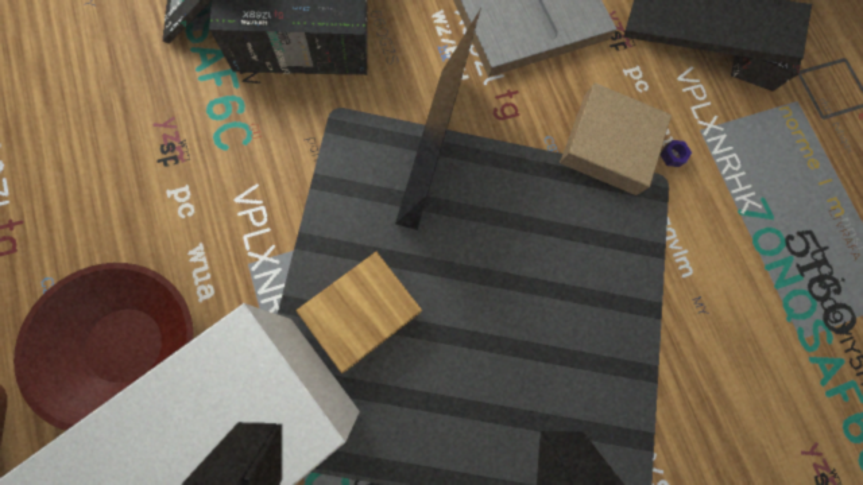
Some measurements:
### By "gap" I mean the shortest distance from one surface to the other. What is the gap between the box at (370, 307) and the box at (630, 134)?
6.5 inches

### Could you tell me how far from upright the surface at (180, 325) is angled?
50°

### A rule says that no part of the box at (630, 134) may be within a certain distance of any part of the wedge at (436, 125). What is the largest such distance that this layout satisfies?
3.8 inches

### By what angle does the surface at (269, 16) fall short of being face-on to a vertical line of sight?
0°

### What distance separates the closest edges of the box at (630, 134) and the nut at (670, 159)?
0.4 inches

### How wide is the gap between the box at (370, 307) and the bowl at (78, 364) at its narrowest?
2.5 inches

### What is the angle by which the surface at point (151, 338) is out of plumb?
90°

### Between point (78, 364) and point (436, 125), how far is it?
11.3 inches

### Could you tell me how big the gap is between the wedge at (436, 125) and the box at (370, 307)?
1.2 inches

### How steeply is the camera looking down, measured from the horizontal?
76°

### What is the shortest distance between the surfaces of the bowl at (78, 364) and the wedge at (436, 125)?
6.0 inches

